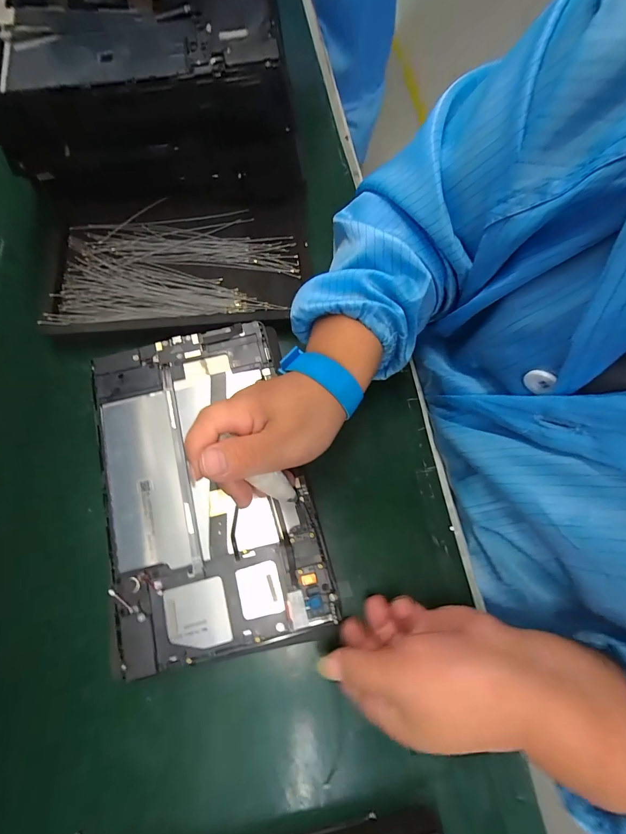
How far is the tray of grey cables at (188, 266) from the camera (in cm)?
32.5
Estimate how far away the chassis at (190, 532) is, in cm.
25.9
